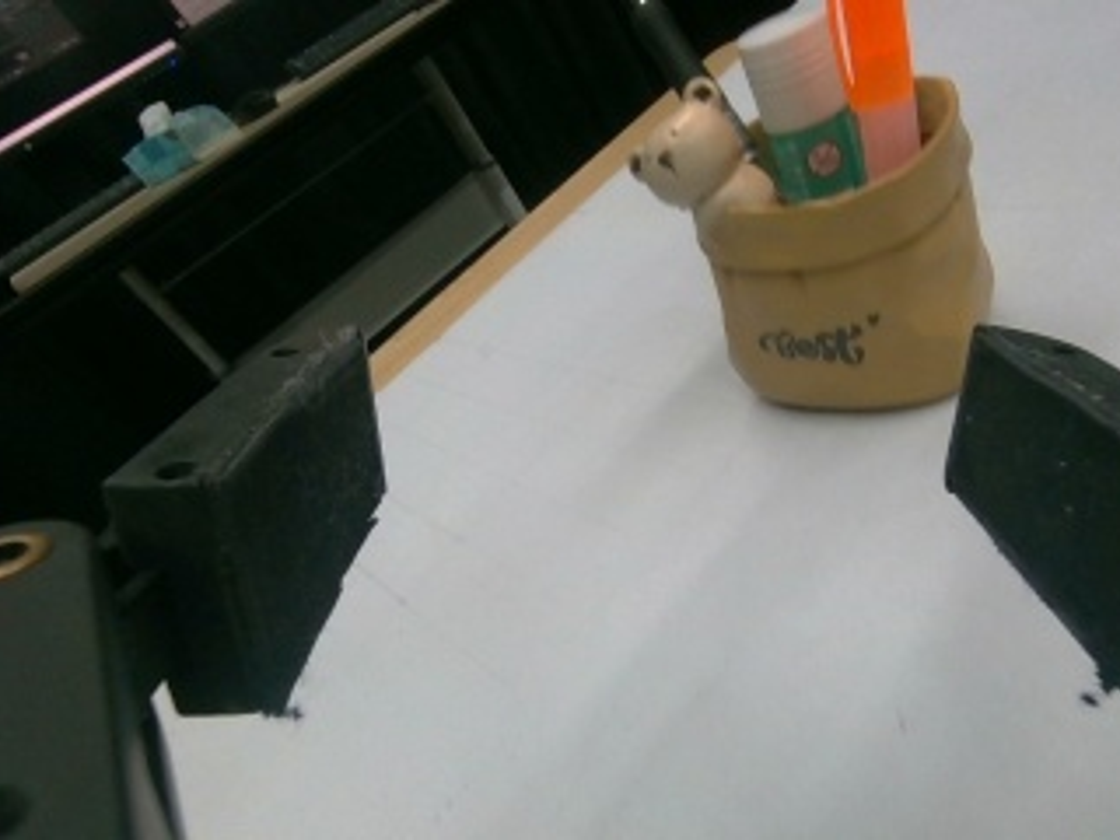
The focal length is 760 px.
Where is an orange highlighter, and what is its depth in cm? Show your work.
Location: (869, 33)
Opposite edges: (849, 91), (910, 76)
Size in pixels = sqrt((910 - 849)**2 + (91 - 76)**2) = 63 px
Actual size ~ 1.4 cm
Distance = focal length * actual size / size in pixels = 760 * 1.4 / 63 = 16.9 cm
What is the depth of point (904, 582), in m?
0.191
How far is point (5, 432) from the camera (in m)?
1.357
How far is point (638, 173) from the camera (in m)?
0.216
